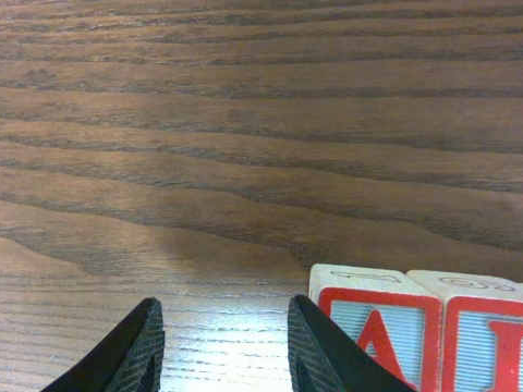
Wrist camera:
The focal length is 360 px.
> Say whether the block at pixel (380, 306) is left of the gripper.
No
